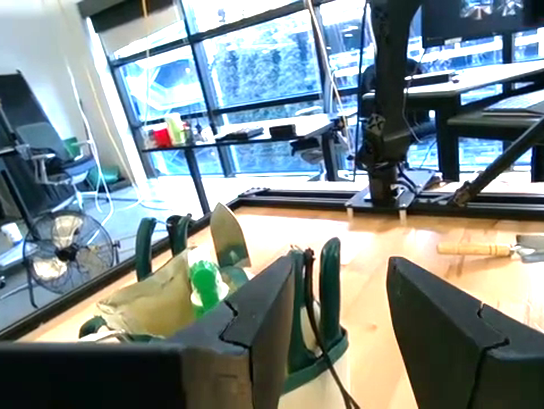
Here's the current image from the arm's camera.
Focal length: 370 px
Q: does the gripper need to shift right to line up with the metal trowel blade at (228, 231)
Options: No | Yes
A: No
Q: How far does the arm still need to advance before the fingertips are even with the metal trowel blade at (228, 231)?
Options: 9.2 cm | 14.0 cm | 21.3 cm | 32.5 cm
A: 21.3 cm
